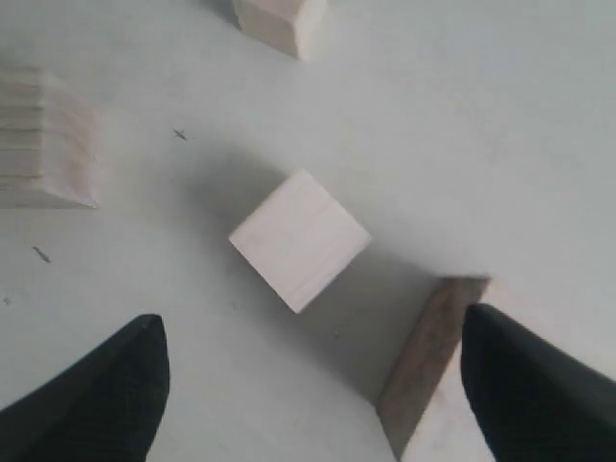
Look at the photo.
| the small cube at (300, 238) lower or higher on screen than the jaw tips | higher |
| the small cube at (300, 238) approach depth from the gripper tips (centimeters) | 10.5 |
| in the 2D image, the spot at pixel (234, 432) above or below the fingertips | below |
